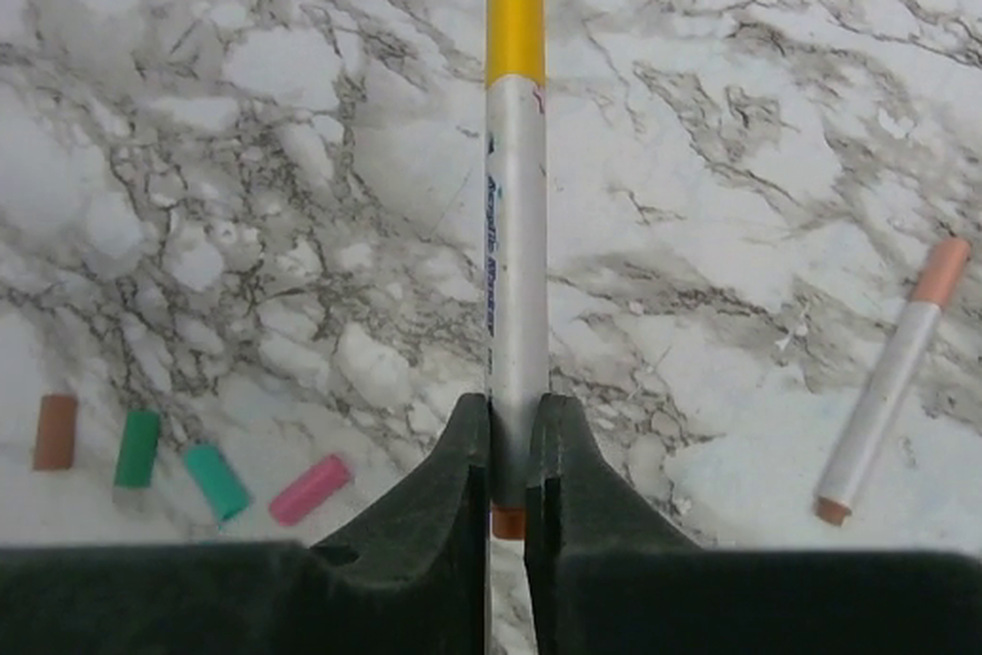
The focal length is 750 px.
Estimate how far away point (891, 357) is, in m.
0.29
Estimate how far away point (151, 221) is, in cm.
32.3
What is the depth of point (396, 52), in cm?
33.6
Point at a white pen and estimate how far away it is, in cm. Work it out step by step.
Location: (876, 412)
Edge pixels: (824, 518), (960, 240)
Size in the image = sqrt((960 - 824)**2 + (518 - 240)**2) = 309 px
Real size ~ 12.1 cm
Distance = focal length * real size / size in the image = 750 * 12.1 / 309 = 29.4 cm
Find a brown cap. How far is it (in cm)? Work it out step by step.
Location: (56, 416)
Edge pixels: (52, 469), (59, 395)
Size in the image = sqrt((59 - 52)**2 + (469 - 395)**2) = 74 px
Real size ~ 2.9 cm
Distance = focal length * real size / size in the image = 750 * 2.9 / 74 = 29.4 cm
